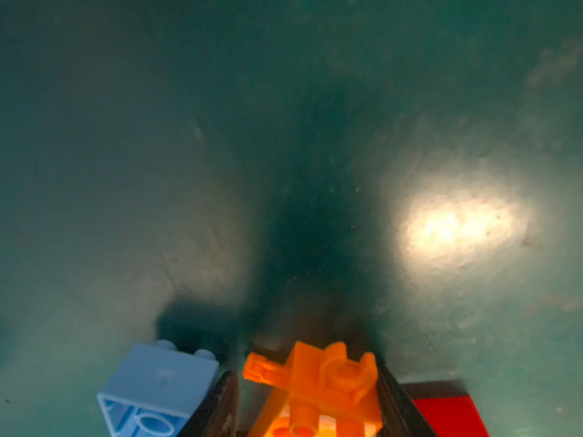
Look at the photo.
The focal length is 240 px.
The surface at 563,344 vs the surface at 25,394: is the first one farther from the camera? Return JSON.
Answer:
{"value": false}
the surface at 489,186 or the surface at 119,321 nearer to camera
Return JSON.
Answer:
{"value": "surface at 489,186"}
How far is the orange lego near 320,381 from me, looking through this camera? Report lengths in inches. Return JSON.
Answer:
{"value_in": 2.9}
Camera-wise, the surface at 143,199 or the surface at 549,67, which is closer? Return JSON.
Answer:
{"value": "surface at 549,67"}
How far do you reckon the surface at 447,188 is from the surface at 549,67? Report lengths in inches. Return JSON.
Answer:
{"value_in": 1.0}
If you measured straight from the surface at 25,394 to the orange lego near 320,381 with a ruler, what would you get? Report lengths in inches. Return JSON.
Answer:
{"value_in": 6.7}
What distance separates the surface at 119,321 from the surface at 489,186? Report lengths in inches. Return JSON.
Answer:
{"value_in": 5.1}
